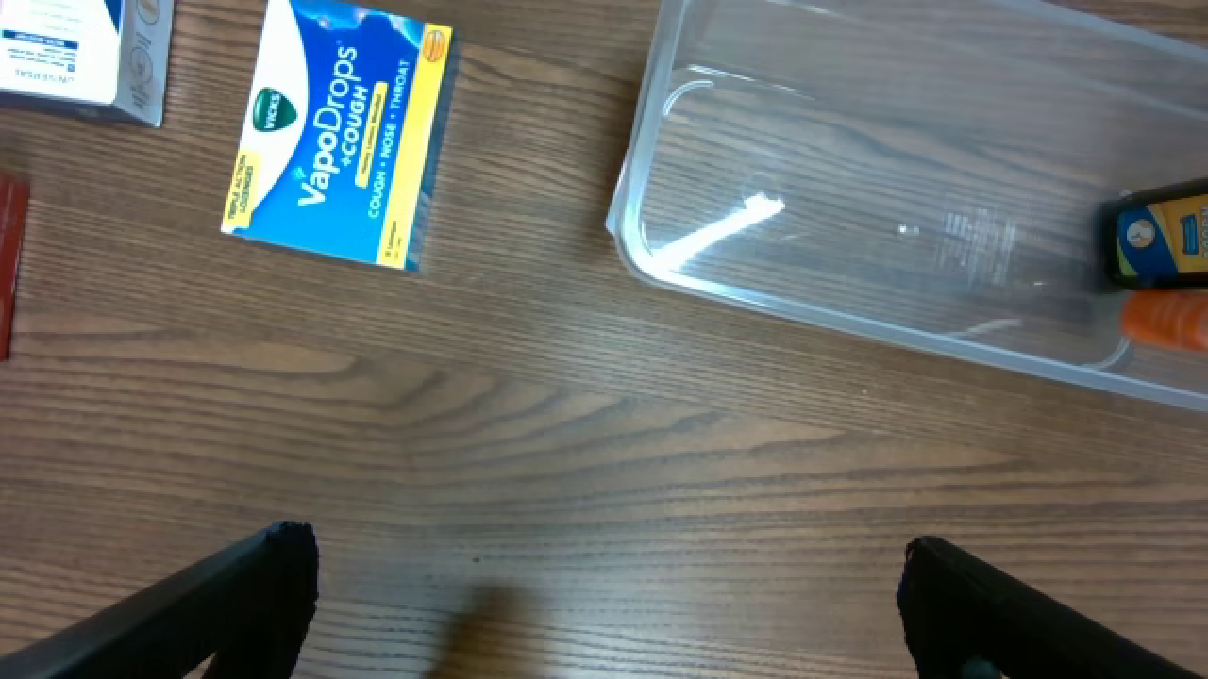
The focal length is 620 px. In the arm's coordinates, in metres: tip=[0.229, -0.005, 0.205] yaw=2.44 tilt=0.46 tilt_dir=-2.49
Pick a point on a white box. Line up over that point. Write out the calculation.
White box: pixel (82, 46)
Spot straight below the gripper: (558, 402)
Error right in the image ≈ -0.199 m
Error up in the image ≈ 0.151 m
Image right, in the arm's axes = (cos(yaw), sin(yaw)) = (cos(2.44), sin(2.44)) = (-0.764, 0.645)
Image up, in the arm's axes = (-sin(yaw), cos(yaw)) = (-0.645, -0.764)
Move = error right · image right + error up · image up = -0.199 · (-0.764, 0.645) + 0.151 · (-0.645, -0.764) = (0.055, -0.244) m
New position = tip + move = (0.229, -0.005) + (0.055, -0.244) = (0.284, -0.249) m
Length of the move = √(0.055² + (-0.244)²) = 0.250 m
Already lined up (within 0.02 m)? 0.250 ≥ 0.02, so no
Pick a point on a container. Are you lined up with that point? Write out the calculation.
Container: pixel (888, 148)
Spot straight below the gripper: (558, 402)
Error right in the image ≈ 0.173 m
Error up in the image ≈ 0.134 m
Image right, in the arm's axes = (cos(yaw), sin(yaw)) = (cos(2.44), sin(2.44)) = (-0.764, 0.645)
Image up, in the arm's axes = (-sin(yaw), cos(yaw)) = (-0.645, -0.764)
Move = error right · image right + error up · image up = 0.173 · (-0.764, 0.645) + 0.134 · (-0.645, -0.764) = (-0.219, 0.009) m
New position = tip + move = (0.229, -0.005) + (-0.219, 0.009) = (0.010, 0.004) m
Length of the move = √((-0.219)² + 0.009²) = 0.219 m
Lined up (within 0.02 m)? 0.219 ≥ 0.02, so no
